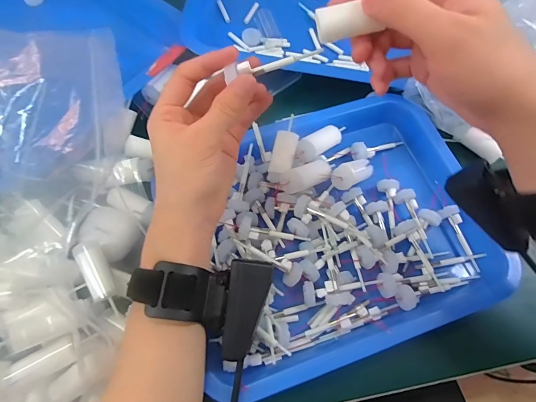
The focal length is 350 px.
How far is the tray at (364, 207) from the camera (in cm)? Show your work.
Opposite edges: (243, 382), (522, 268)
True span ≈ 27.7 cm
Apparent span = √((522 − 243)² + (382 − 268)²) = 301 px
Depth = focal length × true span / apparent span = 350 × 27.7 / 301 = 32.2 cm
